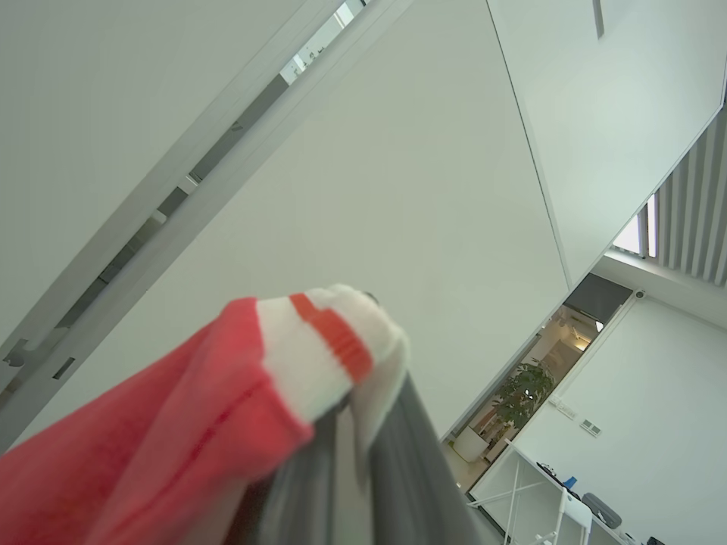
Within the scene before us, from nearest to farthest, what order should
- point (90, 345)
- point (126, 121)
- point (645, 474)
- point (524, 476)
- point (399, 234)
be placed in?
point (126, 121), point (90, 345), point (399, 234), point (645, 474), point (524, 476)

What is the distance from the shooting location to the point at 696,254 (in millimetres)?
2655

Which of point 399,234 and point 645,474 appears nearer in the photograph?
point 399,234

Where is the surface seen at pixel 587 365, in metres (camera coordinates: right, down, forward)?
(2.006, 0.835, 3.434)

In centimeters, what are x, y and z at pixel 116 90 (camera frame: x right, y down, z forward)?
(-24.3, -18.0, 34.4)

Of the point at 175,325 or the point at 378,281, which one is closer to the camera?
the point at 175,325

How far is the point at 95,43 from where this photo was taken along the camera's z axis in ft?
1.040

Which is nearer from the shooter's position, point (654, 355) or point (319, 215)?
point (319, 215)

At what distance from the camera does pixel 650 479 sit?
9.396 ft

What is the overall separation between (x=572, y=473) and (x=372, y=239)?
352.1 centimetres

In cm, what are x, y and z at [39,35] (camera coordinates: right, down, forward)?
(-28.3, -20.7, 29.3)

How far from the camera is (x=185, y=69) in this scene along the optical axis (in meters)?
0.368

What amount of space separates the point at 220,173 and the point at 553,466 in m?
3.785

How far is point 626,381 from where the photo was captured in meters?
3.227

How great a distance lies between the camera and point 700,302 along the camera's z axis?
293.4 centimetres

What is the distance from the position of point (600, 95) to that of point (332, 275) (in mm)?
677

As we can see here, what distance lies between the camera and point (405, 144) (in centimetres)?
55.4

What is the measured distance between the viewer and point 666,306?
3.293m

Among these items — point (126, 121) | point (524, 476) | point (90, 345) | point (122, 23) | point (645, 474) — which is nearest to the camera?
point (122, 23)

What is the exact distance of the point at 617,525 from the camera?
282.6cm

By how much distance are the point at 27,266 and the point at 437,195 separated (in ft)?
1.866

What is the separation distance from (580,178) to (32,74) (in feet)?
3.252

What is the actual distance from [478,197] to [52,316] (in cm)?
67.6
